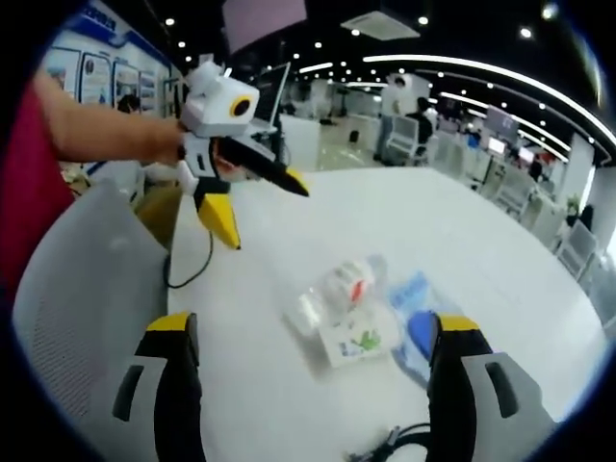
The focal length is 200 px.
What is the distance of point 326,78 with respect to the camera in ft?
14.442

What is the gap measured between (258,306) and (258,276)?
0.186 ft

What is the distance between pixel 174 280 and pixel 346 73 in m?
5.867

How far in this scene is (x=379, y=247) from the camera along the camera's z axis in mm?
387

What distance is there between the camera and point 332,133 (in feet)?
15.898

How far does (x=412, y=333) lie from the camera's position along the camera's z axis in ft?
0.730

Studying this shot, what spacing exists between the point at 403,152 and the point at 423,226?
268.1cm

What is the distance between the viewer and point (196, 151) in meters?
0.165

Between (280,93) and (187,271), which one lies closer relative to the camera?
(187,271)

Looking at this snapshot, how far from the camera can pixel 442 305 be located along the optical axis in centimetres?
25.1

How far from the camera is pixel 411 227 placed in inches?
17.94

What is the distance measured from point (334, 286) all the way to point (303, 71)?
580.3 cm

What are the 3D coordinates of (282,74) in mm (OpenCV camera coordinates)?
(-98, -503, 532)

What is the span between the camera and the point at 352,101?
4.577 metres

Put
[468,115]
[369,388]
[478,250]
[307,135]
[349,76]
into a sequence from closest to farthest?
[369,388]
[478,250]
[307,135]
[468,115]
[349,76]

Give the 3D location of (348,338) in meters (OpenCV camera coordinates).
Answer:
(0.036, 0.111, 0.179)

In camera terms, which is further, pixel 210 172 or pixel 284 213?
pixel 284 213
